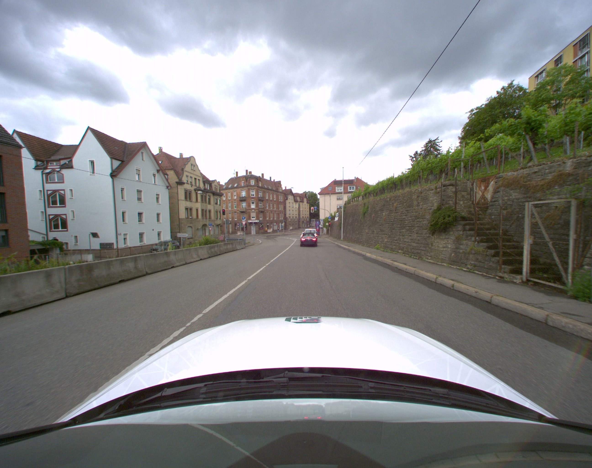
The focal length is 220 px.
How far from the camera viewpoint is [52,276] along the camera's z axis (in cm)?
570

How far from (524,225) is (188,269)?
12287 millimetres

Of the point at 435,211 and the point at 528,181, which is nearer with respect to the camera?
the point at 528,181

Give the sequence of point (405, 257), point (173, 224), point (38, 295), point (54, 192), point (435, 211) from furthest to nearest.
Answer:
point (173, 224) → point (54, 192) → point (405, 257) → point (435, 211) → point (38, 295)

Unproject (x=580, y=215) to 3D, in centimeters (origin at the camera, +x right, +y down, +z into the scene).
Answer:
(569, -35, 450)

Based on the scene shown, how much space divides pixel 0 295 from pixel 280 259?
9.10 metres

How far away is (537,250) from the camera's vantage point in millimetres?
6242

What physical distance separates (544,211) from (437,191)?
3.97 metres

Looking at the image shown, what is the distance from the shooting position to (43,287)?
217 inches

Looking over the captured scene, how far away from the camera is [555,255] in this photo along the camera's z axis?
497 cm

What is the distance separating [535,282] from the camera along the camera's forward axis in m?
5.62

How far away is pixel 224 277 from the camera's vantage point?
297 inches

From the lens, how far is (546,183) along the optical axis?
20.6ft

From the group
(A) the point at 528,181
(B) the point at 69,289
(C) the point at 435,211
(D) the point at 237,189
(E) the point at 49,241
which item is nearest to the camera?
(B) the point at 69,289

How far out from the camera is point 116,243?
85.9ft

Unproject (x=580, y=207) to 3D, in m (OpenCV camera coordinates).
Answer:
(5.69, -0.51, 4.50)

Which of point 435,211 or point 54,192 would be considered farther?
point 54,192

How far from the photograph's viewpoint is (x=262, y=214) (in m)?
74.9

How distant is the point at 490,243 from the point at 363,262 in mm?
5121

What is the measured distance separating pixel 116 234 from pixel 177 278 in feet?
83.3

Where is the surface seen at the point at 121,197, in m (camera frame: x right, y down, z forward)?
(-22.05, -4.31, 27.37)

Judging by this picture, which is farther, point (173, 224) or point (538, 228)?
point (173, 224)

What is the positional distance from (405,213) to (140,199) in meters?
33.0
